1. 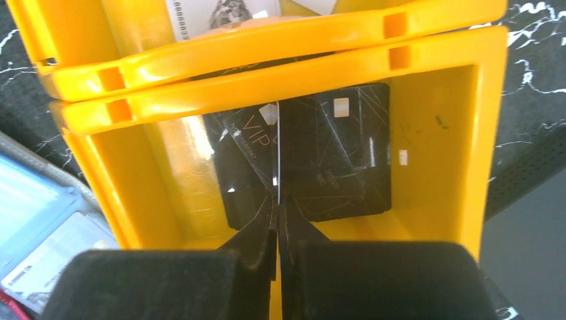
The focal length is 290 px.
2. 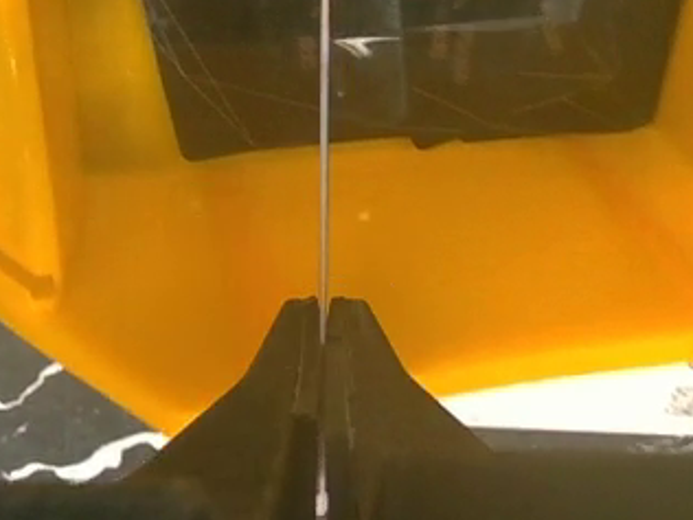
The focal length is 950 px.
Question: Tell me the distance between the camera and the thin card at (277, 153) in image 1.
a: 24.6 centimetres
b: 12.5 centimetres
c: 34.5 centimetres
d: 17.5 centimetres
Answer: d: 17.5 centimetres

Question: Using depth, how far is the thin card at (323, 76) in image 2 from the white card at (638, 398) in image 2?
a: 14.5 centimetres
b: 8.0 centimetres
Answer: a: 14.5 centimetres

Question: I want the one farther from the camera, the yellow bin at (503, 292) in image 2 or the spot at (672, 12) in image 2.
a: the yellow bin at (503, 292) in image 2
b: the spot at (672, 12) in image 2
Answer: b: the spot at (672, 12) in image 2

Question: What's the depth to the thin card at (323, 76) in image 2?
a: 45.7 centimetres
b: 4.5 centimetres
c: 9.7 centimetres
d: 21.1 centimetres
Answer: d: 21.1 centimetres

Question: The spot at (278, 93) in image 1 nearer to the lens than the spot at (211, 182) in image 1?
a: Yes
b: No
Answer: a: Yes

